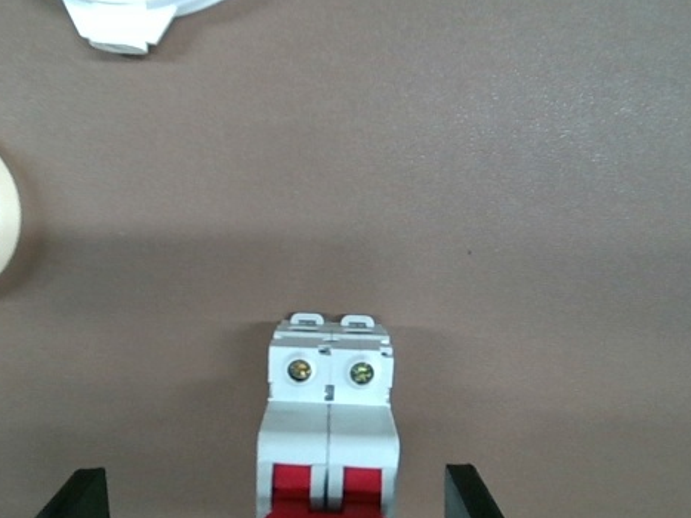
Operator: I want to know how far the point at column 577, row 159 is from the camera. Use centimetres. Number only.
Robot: 20.0
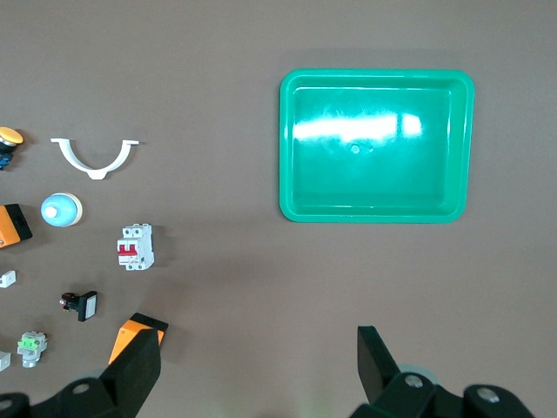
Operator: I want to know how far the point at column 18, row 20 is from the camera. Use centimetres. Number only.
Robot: 59.0
